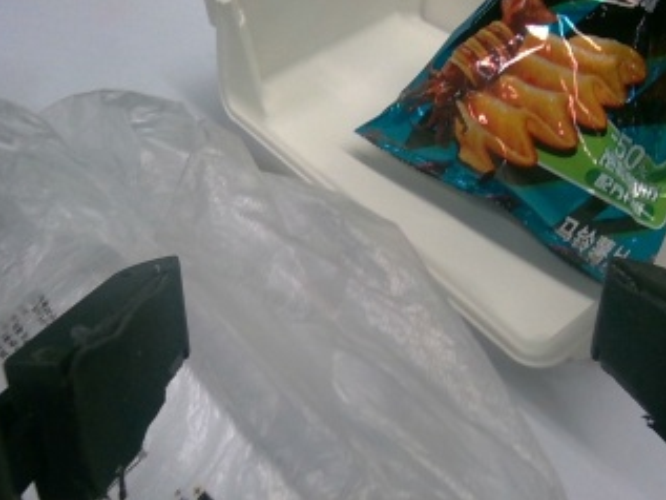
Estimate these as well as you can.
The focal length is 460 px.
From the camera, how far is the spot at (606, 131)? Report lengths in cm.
Roughly 20.2 cm from the viewpoint.
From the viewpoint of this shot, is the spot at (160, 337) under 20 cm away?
yes
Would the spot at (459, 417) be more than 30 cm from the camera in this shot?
no
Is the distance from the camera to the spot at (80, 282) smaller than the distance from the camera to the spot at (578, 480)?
no
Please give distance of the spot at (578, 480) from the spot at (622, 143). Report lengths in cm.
It's about 14.8 cm.
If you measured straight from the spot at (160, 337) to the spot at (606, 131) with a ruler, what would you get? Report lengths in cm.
Estimated: 20.8 cm.
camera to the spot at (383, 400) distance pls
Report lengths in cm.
19.8 cm from the camera.
